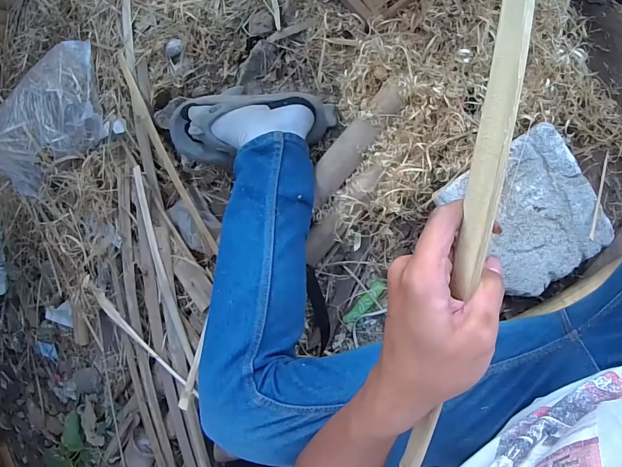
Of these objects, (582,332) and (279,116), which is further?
(279,116)

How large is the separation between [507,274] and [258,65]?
0.530m

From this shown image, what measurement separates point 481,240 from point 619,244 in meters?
0.456

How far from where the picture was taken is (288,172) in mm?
535

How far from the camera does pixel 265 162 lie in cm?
53.8

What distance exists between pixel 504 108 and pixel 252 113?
1.469ft

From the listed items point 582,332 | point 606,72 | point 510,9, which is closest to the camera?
point 510,9

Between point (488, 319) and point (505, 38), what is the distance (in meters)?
0.161

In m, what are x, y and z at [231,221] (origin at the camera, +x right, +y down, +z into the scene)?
(-0.108, -0.015, 0.525)

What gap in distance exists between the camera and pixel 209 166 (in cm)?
73.7

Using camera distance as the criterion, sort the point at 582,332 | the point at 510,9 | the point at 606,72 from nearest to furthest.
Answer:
the point at 510,9 < the point at 582,332 < the point at 606,72

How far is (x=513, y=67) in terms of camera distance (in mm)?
179

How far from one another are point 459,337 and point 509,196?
12.83 inches

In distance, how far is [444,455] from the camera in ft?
1.220

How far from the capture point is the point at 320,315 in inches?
25.70

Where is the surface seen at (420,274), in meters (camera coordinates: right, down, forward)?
(0.060, 0.023, 0.212)

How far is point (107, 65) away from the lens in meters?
0.716

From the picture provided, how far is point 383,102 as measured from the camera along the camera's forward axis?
1.753 ft

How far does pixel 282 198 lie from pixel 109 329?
584 mm

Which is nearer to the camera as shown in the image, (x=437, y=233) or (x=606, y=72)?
(x=437, y=233)

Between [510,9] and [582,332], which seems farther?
[582,332]

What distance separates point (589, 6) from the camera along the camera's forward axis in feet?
1.506

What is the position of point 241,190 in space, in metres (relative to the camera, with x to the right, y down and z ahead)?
(-0.095, -0.057, 0.529)
